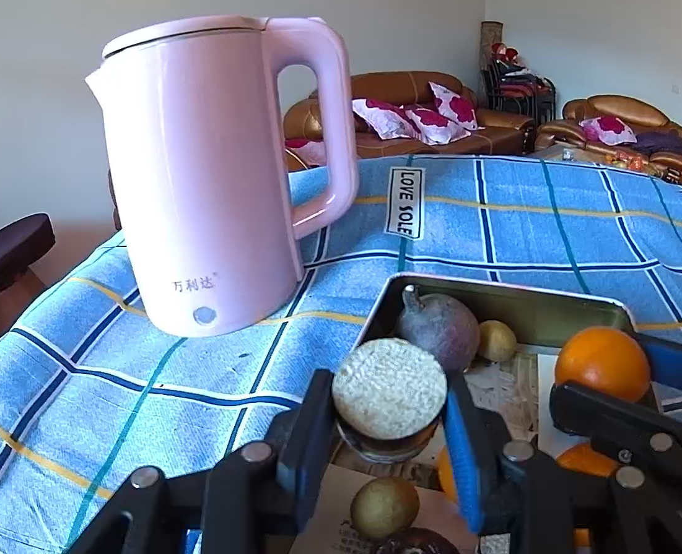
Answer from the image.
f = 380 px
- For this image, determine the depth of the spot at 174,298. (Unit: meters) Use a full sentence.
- The spot at 174,298 appears at a camera distance of 0.250 m.
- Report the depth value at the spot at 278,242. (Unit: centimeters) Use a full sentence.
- In camera coordinates, the spot at 278,242 has a depth of 27.8 cm.
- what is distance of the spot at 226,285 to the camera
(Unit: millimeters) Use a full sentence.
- The camera is separated from the spot at 226,285 by 251 mm.
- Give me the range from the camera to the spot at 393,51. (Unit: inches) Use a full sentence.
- From the lens, the spot at 393,51 is about 110.6 in away.
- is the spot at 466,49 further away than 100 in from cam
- Yes.
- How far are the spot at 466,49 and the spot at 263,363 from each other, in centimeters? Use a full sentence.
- A string stretched from the spot at 466,49 to the spot at 263,363 would measure 435.7 cm.
